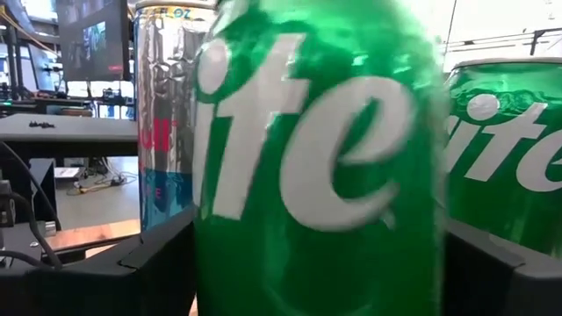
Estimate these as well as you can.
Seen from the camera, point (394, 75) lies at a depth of 0.061 metres.
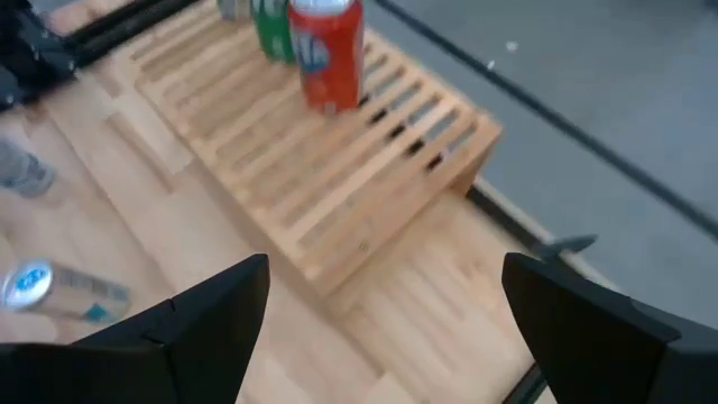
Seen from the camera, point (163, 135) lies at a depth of 0.594 metres.
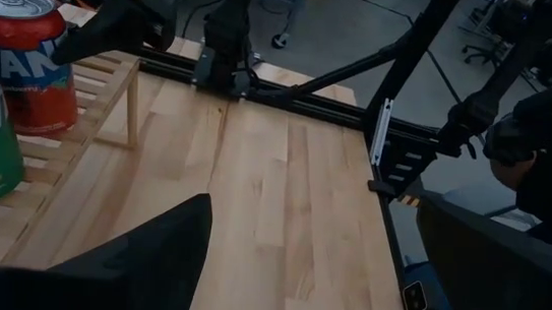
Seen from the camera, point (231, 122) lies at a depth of 0.691 metres.
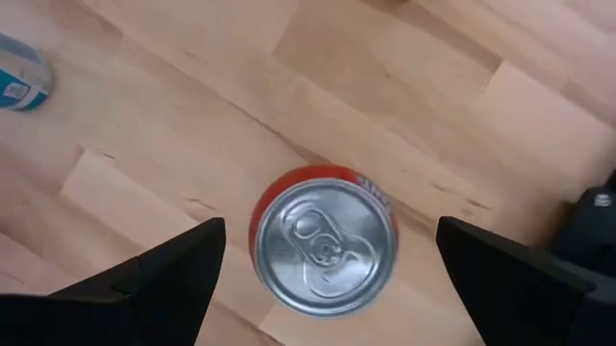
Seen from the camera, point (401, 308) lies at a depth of 0.238 metres.
